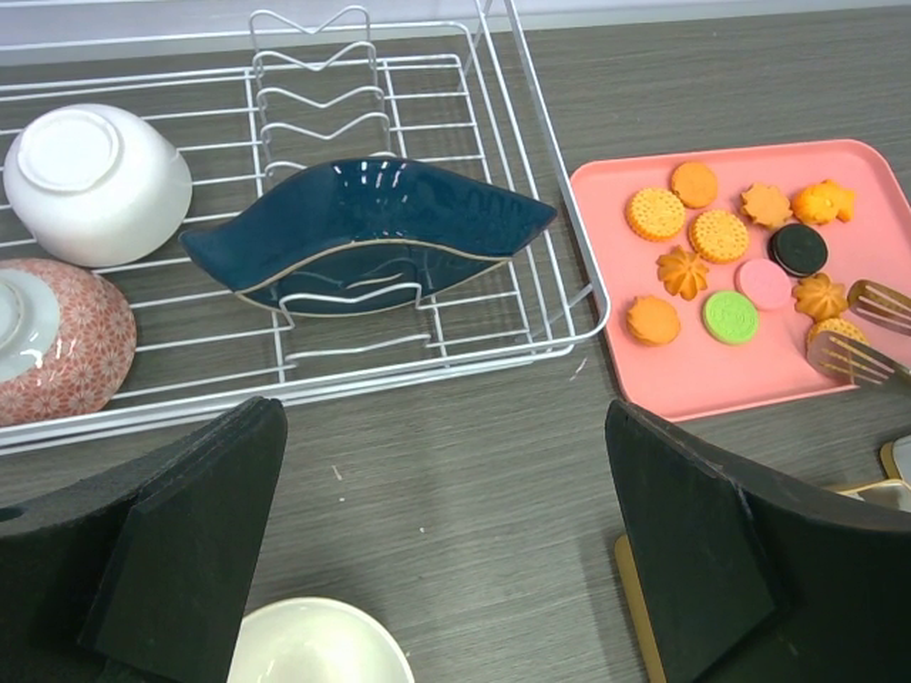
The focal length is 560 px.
Sideways direction for the white bowl at <98, 182> to reach alignment with the gripper, in image terms: right.
To avoid the patterned bowl at <56, 335>, the gripper should sidestep right.
Since the white bowl at <98, 182> won't move, the dark blue dish at <370, 235> must go to the left in the image to meet it.
The vertical direction in the picture that takes the white bowl at <98, 182> to the patterned bowl at <56, 335> is down.
